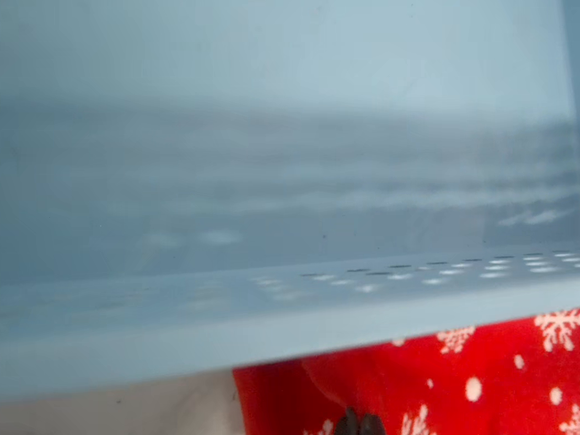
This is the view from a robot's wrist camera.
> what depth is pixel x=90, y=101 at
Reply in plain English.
13.1 cm, roughly.
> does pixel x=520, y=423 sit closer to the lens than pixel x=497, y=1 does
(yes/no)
Yes
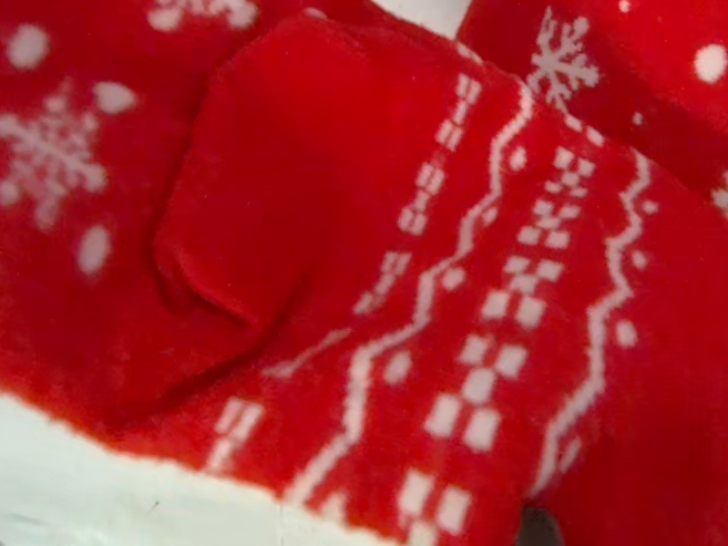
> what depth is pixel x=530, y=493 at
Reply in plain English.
8.7 cm, roughly.
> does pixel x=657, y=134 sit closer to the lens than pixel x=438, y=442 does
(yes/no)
No
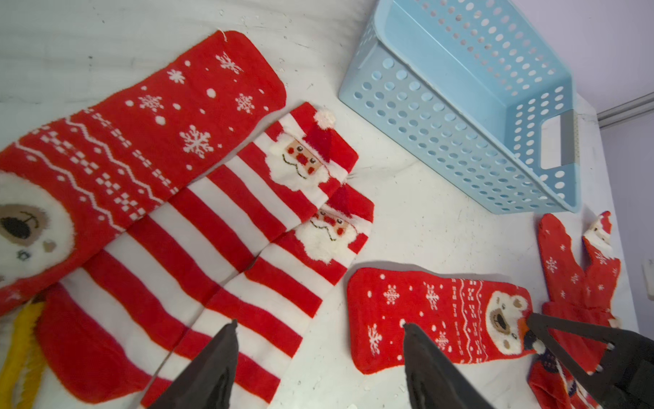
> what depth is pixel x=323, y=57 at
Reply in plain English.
26.1 cm, roughly.
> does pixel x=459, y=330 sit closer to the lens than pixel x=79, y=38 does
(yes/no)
No
